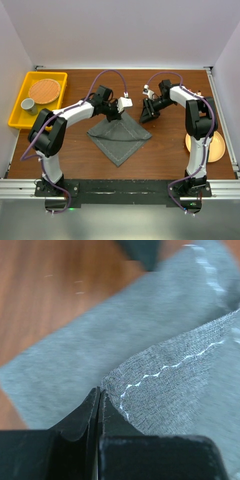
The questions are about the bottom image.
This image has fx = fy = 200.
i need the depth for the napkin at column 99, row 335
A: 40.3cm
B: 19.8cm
B
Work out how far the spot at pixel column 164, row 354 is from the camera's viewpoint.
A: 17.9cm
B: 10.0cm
A
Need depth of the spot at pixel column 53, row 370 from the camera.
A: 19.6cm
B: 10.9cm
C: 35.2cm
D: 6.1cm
A
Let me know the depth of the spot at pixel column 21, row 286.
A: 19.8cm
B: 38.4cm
A
